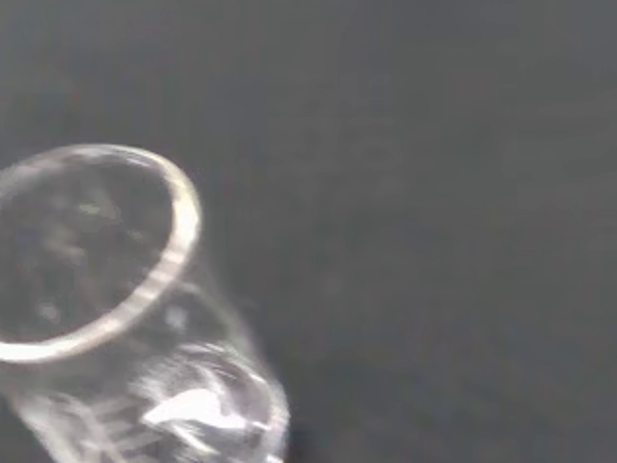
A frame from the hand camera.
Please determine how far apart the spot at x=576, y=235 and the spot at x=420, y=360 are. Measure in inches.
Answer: roughly 2.7 inches
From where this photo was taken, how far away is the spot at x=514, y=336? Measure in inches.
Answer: Maybe 14.4 inches.
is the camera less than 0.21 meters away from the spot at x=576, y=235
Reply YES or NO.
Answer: NO
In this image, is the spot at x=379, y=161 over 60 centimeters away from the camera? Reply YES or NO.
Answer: NO
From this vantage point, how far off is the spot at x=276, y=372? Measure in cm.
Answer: 37.9 centimeters or so.
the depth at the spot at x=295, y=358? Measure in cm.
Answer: That's 38.0 centimeters.
